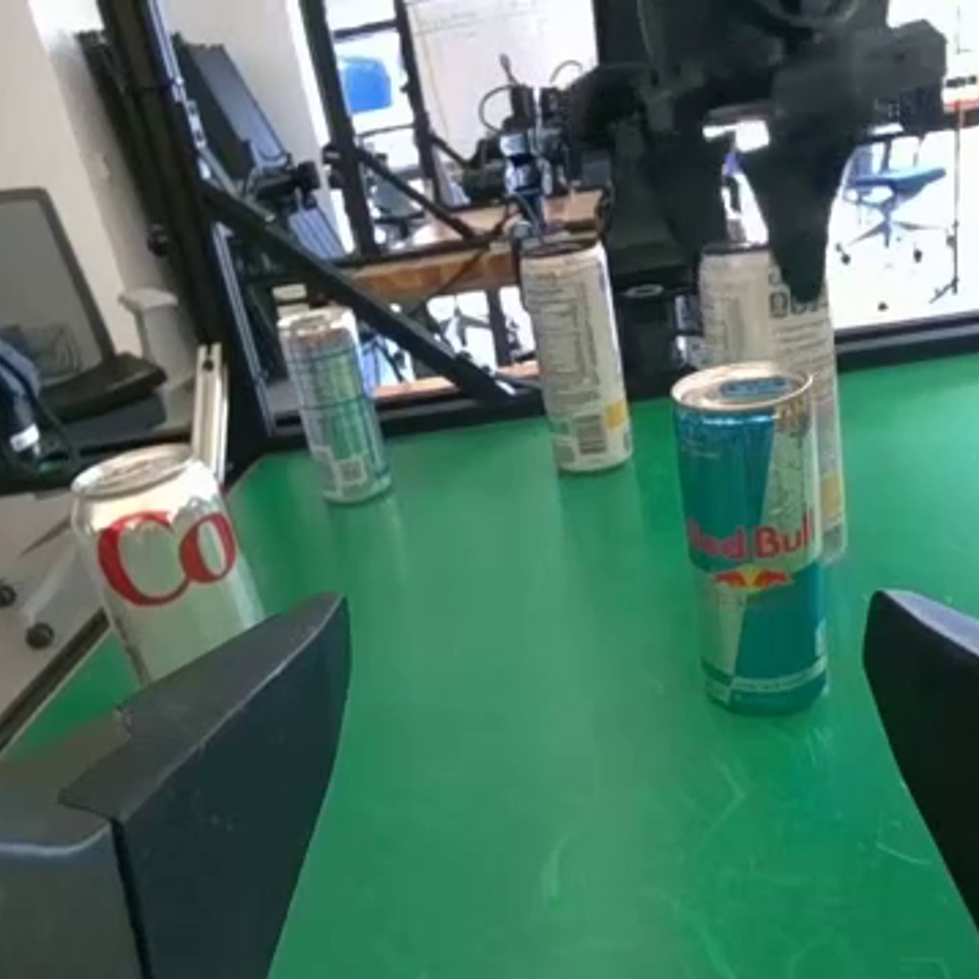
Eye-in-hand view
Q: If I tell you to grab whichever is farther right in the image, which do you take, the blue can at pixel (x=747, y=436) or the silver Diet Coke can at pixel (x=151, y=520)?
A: the blue can
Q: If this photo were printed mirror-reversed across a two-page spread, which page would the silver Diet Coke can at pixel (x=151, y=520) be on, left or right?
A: right
